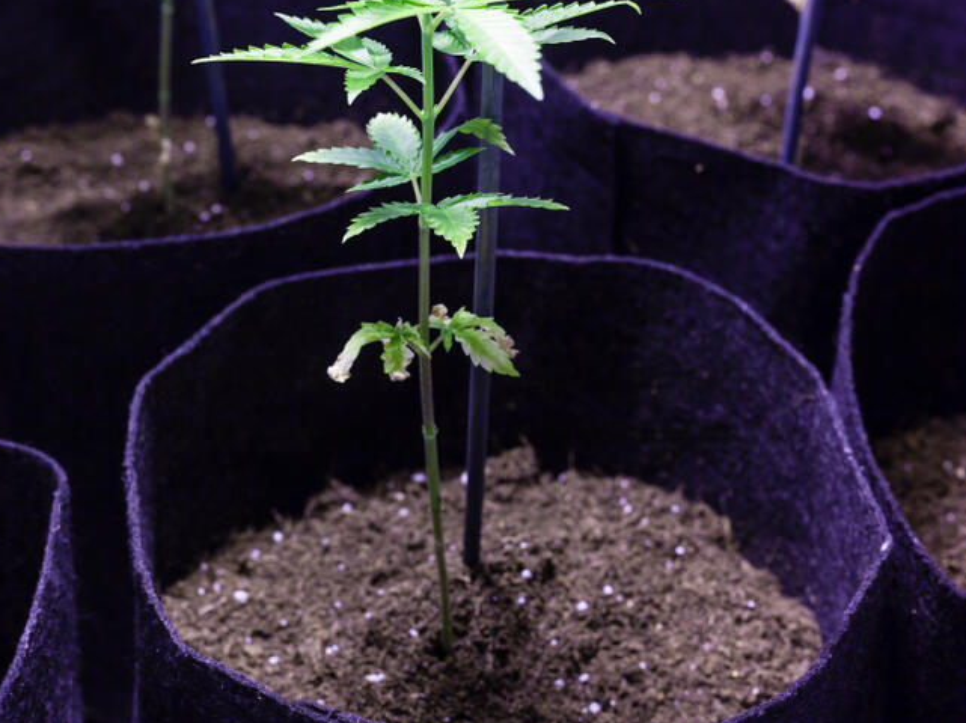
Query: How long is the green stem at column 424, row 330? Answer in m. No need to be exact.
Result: 0.24 metres
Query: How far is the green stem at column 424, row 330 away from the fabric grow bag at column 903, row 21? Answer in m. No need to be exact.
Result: 0.51 metres
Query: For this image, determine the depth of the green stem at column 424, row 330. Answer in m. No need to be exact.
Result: 0.77 metres
